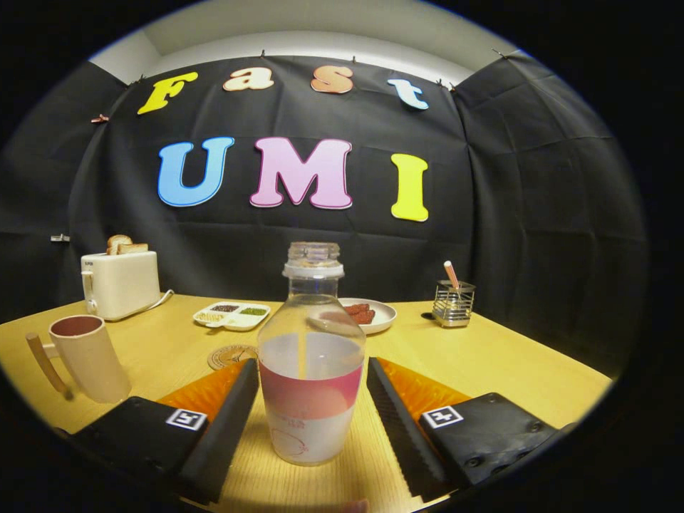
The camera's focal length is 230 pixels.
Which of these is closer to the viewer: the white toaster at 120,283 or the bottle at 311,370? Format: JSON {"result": "bottle"}
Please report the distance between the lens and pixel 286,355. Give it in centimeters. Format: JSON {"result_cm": 10.7}
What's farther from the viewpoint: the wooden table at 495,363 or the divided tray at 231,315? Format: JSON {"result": "divided tray"}
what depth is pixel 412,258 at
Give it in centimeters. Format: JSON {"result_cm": 80.1}
